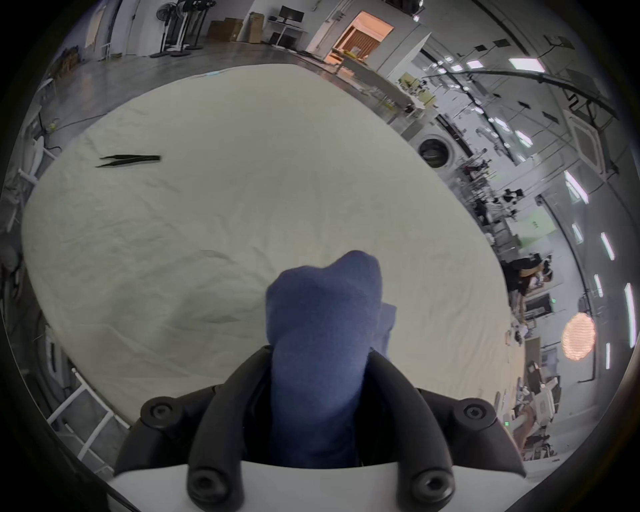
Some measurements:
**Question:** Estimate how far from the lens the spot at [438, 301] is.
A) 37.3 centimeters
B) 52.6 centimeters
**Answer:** A)

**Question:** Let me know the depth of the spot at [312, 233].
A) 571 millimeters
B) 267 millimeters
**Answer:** B)

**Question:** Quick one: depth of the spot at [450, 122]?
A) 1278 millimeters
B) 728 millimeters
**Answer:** A)

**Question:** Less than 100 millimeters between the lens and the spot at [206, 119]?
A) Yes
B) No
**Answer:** B)

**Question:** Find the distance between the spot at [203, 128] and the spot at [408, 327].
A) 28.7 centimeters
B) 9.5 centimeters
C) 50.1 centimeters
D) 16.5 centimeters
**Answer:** C)

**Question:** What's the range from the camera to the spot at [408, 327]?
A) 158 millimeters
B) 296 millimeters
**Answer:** B)

